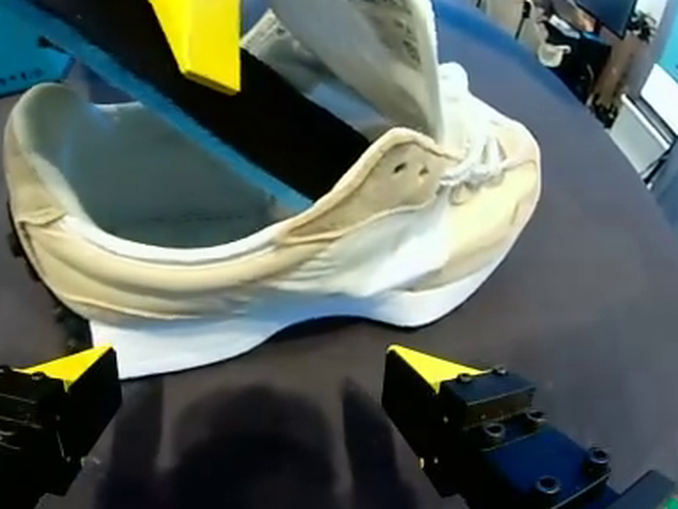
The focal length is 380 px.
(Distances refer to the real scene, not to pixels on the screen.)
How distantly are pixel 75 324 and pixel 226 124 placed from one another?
0.142 meters

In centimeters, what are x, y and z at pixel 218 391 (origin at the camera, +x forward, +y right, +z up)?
(15.7, -5.2, -6.4)

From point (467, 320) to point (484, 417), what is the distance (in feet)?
0.433

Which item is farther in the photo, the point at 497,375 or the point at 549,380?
the point at 549,380

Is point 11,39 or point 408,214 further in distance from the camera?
point 11,39

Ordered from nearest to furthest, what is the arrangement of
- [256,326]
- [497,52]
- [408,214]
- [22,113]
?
1. [22,113]
2. [408,214]
3. [256,326]
4. [497,52]

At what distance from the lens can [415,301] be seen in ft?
0.561

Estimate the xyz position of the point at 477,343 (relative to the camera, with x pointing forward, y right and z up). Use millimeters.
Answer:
(195, 78, -50)

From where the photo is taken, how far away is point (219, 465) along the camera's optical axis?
0.455 feet

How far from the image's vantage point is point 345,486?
0.144 meters

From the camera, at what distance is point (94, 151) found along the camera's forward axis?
112mm

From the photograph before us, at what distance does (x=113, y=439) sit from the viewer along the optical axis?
132 mm

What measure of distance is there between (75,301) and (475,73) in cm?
43.5

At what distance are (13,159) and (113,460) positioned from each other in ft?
0.434

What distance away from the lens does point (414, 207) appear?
125 millimetres

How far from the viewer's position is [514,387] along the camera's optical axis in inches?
3.19

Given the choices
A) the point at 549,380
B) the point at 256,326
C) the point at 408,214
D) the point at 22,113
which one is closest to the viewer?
the point at 22,113

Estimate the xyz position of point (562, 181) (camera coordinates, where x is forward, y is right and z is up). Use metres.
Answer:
(0.294, 0.209, 0.057)

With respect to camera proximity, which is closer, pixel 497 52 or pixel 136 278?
pixel 136 278

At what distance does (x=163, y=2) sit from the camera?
0.237ft

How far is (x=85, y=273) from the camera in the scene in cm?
9.4

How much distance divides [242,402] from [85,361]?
86 mm

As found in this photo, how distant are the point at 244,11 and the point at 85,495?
49.6 centimetres
